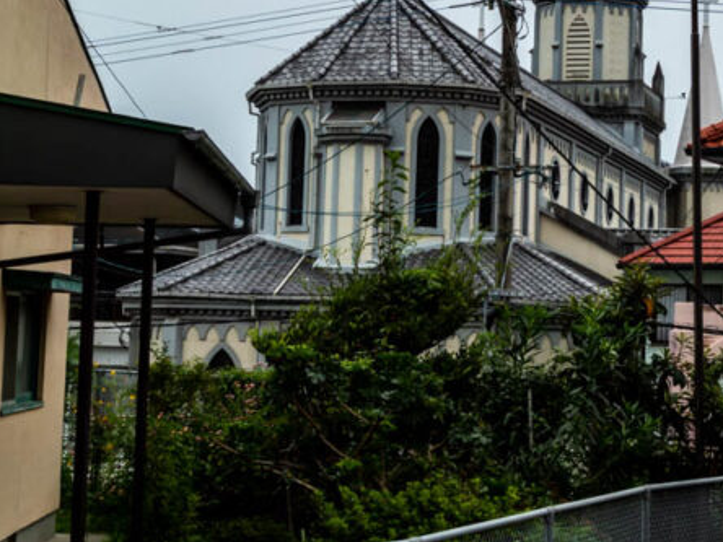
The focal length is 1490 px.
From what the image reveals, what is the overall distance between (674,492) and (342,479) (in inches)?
160

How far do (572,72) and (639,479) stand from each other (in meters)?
57.6

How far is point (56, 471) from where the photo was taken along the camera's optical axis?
721 inches

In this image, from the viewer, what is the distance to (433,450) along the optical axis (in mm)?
14438

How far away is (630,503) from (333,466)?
5054 millimetres

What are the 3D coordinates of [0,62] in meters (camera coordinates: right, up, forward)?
(-3.29, 1.92, 13.86)

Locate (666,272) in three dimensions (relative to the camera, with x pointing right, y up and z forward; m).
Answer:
(7.01, -0.05, 33.82)

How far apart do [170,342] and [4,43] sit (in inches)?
1188

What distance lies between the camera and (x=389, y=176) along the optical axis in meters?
18.7

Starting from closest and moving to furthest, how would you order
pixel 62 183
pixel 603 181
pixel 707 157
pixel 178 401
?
pixel 62 183 < pixel 178 401 < pixel 707 157 < pixel 603 181

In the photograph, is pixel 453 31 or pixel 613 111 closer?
pixel 453 31

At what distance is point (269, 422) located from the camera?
15.0m

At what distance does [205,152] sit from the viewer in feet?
38.0

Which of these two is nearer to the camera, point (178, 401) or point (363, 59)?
point (178, 401)

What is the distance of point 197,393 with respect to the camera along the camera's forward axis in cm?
2196

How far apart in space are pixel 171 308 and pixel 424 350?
28225 millimetres

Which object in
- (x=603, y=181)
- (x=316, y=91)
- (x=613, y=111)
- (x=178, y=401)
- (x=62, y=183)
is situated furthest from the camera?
(x=613, y=111)

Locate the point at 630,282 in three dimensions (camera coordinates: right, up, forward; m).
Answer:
(2.92, -0.13, 16.00)

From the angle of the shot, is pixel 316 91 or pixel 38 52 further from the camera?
pixel 316 91

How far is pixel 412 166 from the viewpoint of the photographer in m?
45.3

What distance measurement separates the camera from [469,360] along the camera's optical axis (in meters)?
15.5

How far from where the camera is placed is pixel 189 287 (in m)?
43.8

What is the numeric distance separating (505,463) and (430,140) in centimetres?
3121
